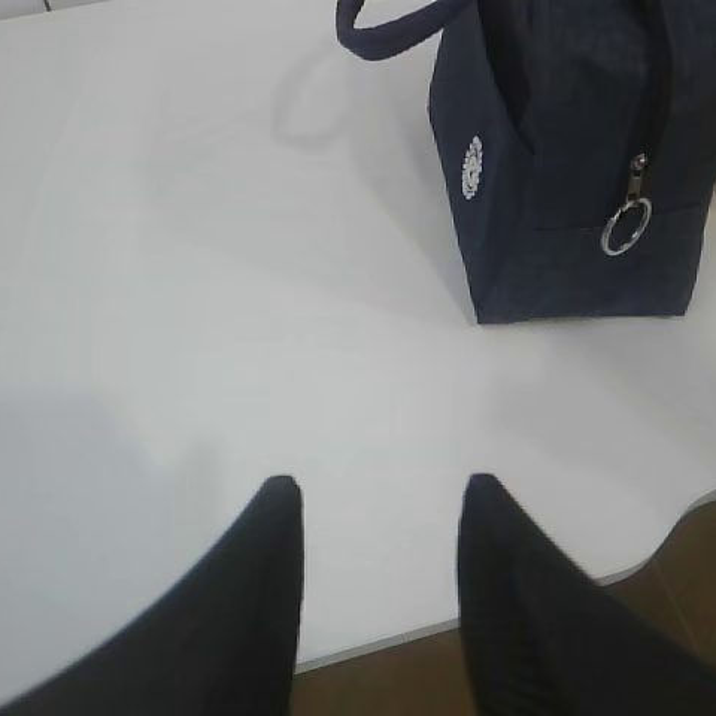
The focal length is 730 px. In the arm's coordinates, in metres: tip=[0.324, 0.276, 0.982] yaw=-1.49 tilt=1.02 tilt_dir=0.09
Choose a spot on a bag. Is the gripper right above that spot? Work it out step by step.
Bag: at (589, 149)
Where the gripper would land: below the picture
Error right in the picture ≈ 0.091 m
Error up in the picture ≈ 0.212 m
Picture right, in the arm's axes = (cos(yaw), sin(yaw)) = (cos(-1.49), sin(-1.49)) = (0.081, -0.997)
Picture up, in the arm's axes = (-sin(yaw), cos(yaw)) = (0.997, 0.081)
Move = error right × picture right + error up × picture up = 0.091 × (0.081, -0.997) + 0.212 × (0.997, 0.081) = (0.219, -0.074) m
Target = tip + move = (0.324, 0.276) + (0.219, -0.074) = (0.543, 0.202) m
Length of the move = √(0.219² + (-0.074)²) = 0.231 m
Lined up (within 0.02 m)? 0.231 ≥ 0.02, so no
